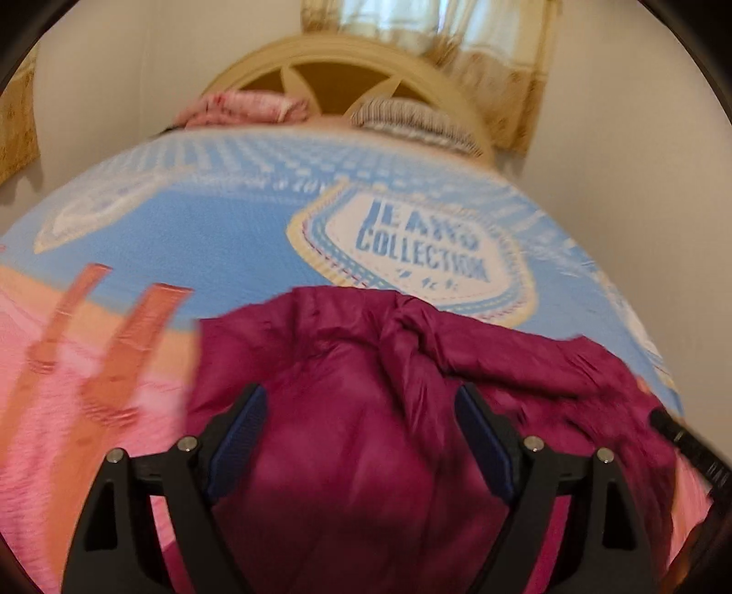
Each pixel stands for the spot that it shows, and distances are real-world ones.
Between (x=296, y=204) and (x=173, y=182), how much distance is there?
0.257 m

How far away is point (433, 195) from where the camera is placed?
0.495 metres

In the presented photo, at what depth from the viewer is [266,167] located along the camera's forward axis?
18.25 inches

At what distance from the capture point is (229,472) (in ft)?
0.218

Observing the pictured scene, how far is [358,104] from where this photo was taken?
3.782 feet

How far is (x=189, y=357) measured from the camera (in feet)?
0.534

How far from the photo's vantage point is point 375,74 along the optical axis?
102.3cm

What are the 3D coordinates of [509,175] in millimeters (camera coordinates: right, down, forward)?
(884, -785, 1306)

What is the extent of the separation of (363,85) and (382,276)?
1.372m

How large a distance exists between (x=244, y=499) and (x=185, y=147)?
2.792ft

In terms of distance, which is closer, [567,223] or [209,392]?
[209,392]

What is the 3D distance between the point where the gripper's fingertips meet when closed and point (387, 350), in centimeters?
3.3

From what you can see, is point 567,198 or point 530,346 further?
point 567,198

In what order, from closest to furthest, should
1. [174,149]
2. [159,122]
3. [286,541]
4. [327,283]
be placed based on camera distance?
1. [286,541]
2. [327,283]
3. [174,149]
4. [159,122]

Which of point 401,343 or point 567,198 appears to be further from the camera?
point 567,198

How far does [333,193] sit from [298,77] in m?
1.244

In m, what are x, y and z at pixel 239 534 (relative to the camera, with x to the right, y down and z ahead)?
(-0.050, 0.094, 0.081)

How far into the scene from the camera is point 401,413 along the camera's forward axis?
0.434ft

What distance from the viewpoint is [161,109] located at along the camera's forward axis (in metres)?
1.028

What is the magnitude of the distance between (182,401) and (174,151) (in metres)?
0.744

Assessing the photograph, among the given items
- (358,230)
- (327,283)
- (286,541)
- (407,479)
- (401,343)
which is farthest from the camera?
(358,230)

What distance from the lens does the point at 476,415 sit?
0.283 ft

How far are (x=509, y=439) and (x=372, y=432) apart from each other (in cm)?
6.8

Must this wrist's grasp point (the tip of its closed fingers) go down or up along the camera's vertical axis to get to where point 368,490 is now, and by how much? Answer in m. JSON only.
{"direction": "down", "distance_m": 0.042}

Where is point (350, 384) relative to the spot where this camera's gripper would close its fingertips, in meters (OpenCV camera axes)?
(-0.004, 0.004, 0.011)

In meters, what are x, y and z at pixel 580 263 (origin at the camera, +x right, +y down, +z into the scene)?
(0.466, -0.099, 0.440)

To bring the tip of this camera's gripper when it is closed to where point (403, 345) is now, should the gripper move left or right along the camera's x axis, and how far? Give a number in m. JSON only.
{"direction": "right", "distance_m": 0.026}
